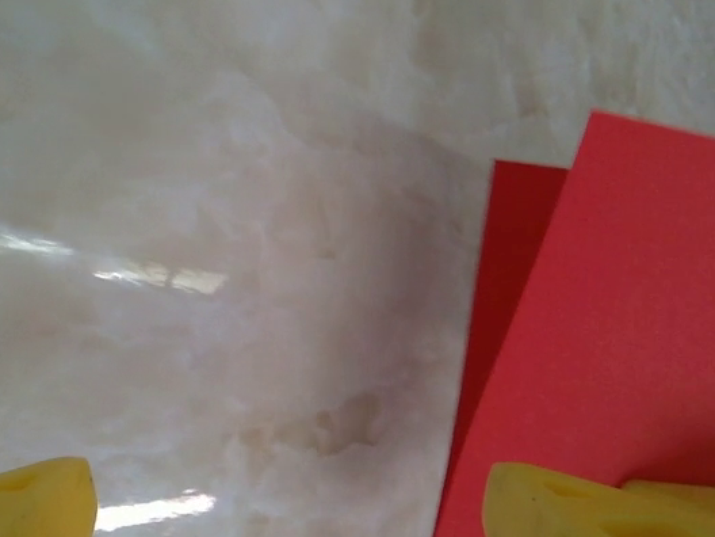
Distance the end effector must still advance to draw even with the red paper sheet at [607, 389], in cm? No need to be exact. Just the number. 5
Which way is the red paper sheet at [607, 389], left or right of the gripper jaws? right
